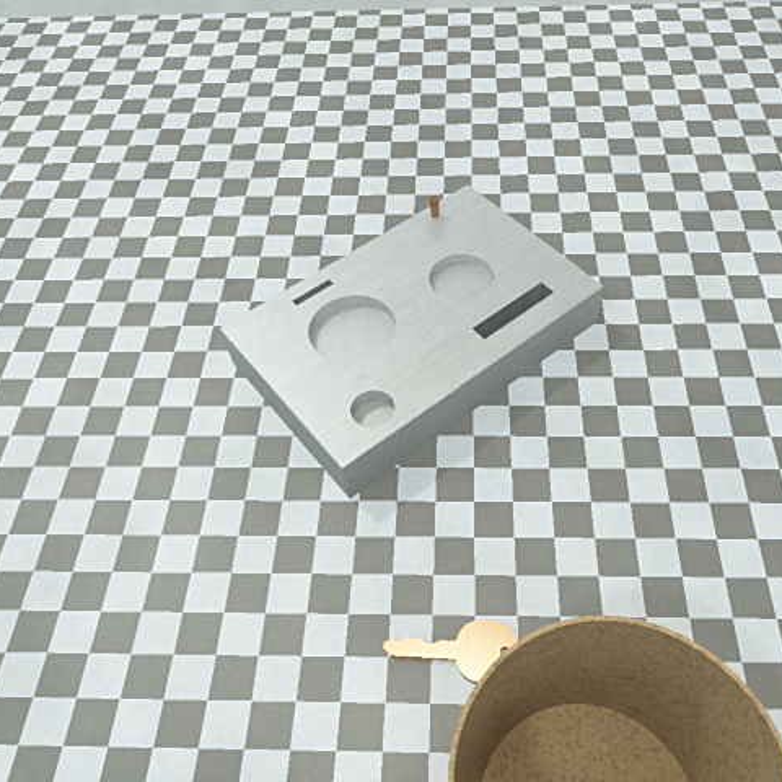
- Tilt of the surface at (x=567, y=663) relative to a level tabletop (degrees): 84°
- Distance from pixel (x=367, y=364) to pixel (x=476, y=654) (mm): 130 millimetres
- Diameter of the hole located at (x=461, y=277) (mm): 31 millimetres
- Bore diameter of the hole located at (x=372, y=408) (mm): 19 millimetres
